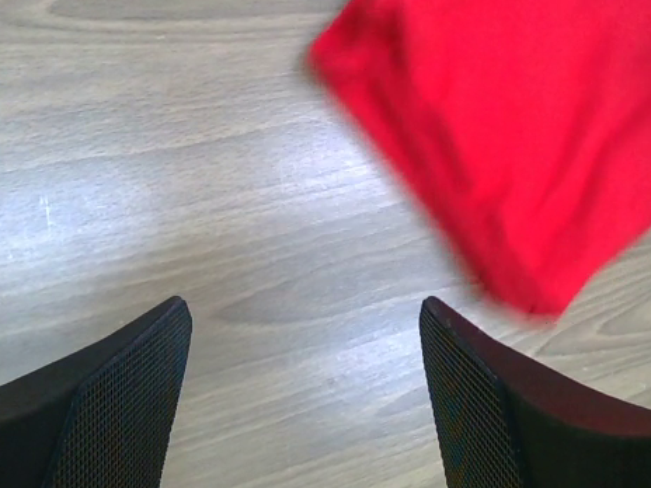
farther one between the surface at [195, 185] and the surface at [466, 247] = surface at [466, 247]
estimated depth of the surface at [481, 97] (mm) = 291
depth to the surface at [514, 394] (mm) = 82
the surface at [260, 457] distance to camera (mm) = 258
distance between the surface at [466, 247] and the surface at [244, 105] (mm) = 135
shallower of the surface at [244, 105] and the surface at [132, 464] = surface at [132, 464]
